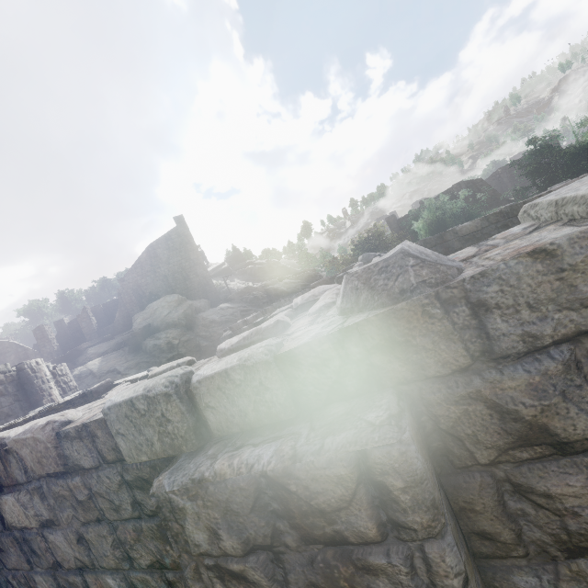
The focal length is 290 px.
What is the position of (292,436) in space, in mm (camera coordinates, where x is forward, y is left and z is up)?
(1225, 6, -595)

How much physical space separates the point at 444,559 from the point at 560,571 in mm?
619

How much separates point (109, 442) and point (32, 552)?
191cm

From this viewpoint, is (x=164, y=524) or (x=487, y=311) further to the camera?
(x=164, y=524)

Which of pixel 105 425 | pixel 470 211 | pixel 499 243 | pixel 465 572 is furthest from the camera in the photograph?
pixel 470 211

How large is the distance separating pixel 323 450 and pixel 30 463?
8.88 feet

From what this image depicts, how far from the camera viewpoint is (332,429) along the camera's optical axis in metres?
1.13

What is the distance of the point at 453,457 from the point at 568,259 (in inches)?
33.6

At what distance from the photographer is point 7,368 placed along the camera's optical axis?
13289 millimetres

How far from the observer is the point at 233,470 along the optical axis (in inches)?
48.7

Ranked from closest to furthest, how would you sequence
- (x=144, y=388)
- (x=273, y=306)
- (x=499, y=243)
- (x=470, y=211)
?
(x=499, y=243) < (x=144, y=388) < (x=273, y=306) < (x=470, y=211)

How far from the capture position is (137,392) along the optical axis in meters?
1.68

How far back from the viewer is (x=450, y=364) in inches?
44.7

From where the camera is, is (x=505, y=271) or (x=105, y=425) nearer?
(x=505, y=271)

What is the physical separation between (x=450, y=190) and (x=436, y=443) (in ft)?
145

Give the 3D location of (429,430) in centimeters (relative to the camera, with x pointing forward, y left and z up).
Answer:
(122, -56, -56)

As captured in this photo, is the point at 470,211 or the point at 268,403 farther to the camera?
the point at 470,211

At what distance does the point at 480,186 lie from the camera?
36500mm

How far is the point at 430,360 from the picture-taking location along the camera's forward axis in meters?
1.16

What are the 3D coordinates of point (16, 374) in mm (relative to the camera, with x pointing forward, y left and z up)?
(13695, 12904, -3745)

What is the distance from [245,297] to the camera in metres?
36.1

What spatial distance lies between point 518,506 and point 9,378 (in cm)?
1850

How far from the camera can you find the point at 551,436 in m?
1.07
